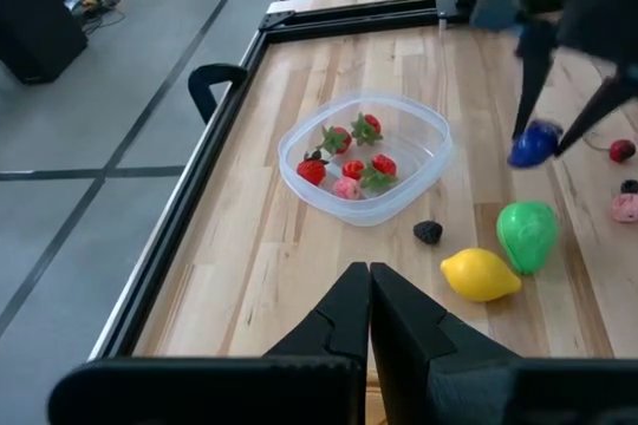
- If the gripper needs to retreat from the black berry at (427,230), does it go right or left from the camera's viewpoint?
- Left
- After a horizontal flip of the picture, which one should I tell a viewer is the leftmost, the red cherry at (622,148) or the strawberry at (353,165)?
- The red cherry
- To bring the black berry at (427,230) within the gripper's grasp, should the gripper travel toward the camera image's left side?
- No
- Plotting raw top-origin pixel (x, y) centers on a standard y-up chart, which point sits nearer the chart's top, the black berry at (427,230) or the strawberry at (353,165)?
- The black berry
- Suppose the red cherry at (622,148) is dragged straight away from the strawberry at (353,165). Which way does it move in the camera's view, left or right?
- Right
- If paint floods the photo upward from the bottom, does the red cherry at (622,148) stay clear of it longer than the green fruit at (527,222)?
- Yes
